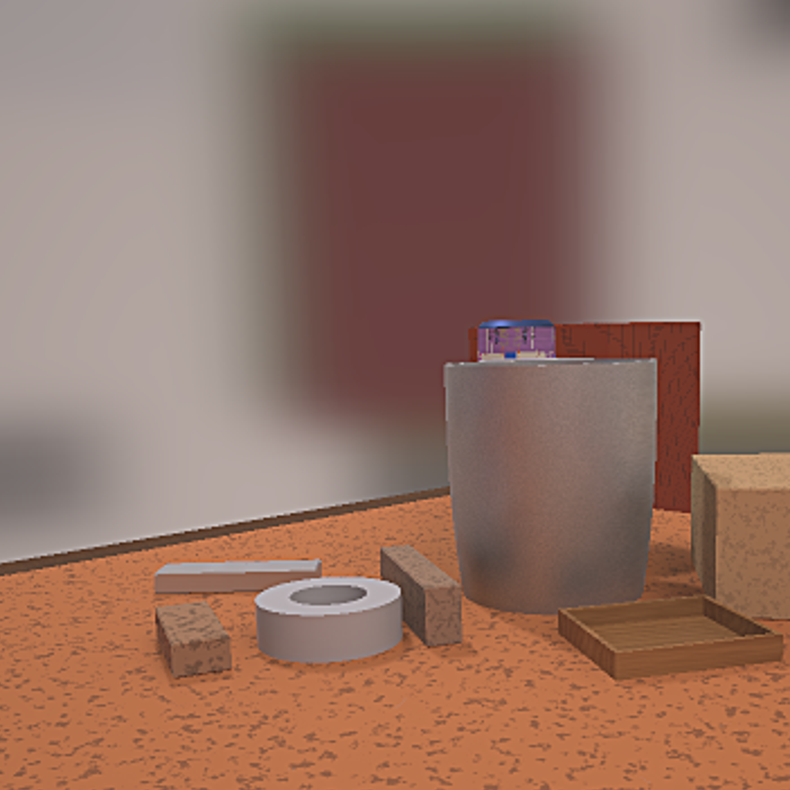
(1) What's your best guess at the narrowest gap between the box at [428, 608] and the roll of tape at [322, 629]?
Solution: 0.4cm
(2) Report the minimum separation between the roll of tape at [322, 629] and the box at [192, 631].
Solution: 1.4cm
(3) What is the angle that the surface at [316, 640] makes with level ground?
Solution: 90 degrees
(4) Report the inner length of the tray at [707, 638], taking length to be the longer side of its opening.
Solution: 6.3cm
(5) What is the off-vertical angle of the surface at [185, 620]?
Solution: 90 degrees
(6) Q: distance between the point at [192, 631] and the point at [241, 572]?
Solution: 10.9cm
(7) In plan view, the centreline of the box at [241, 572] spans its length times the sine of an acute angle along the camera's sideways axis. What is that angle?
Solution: 86 degrees
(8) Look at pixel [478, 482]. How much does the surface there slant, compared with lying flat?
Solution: 87 degrees
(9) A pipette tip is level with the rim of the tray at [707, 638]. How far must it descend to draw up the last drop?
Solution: 0.8cm
